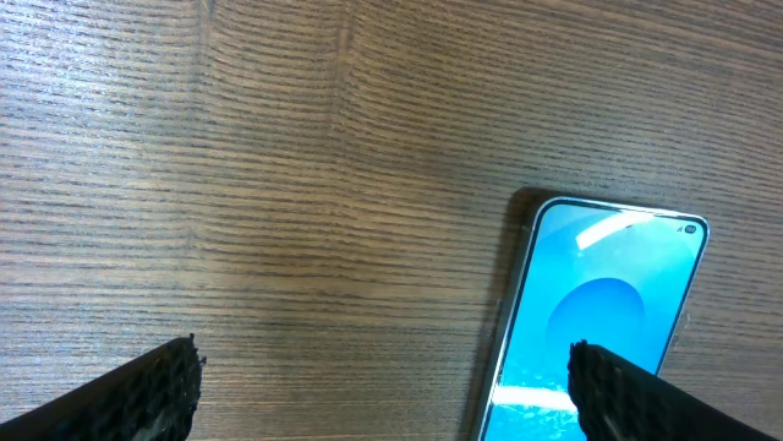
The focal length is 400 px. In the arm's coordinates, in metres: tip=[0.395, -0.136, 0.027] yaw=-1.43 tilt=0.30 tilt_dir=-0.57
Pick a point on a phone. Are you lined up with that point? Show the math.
Phone: pixel (609, 255)
Going straight down, the gripper lands at: (367, 297)
Error right in the image ≈ 0.085 m
Error up in the image ≈ 0.012 m
Image right, in the arm's axes = (cos(yaw), sin(yaw)) = (cos(-1.43), sin(-1.43)) = (0.140, -0.990)
Image up, in the arm's axes = (-sin(yaw), cos(yaw)) = (0.990, 0.140)
Move = error right * image right + error up * image up = 0.085 * (0.140, -0.990) + 0.012 * (0.990, 0.140) = (0.024, -0.082) m
Goal = tip + move = (0.395, -0.136) + (0.024, -0.082) = (0.419, -0.218) m
Distance to move = sqrt(0.024^2 + (-0.082)^2) = 0.085 m
Lined up (within 0.02 m)? 0.085 >= 0.02, so no
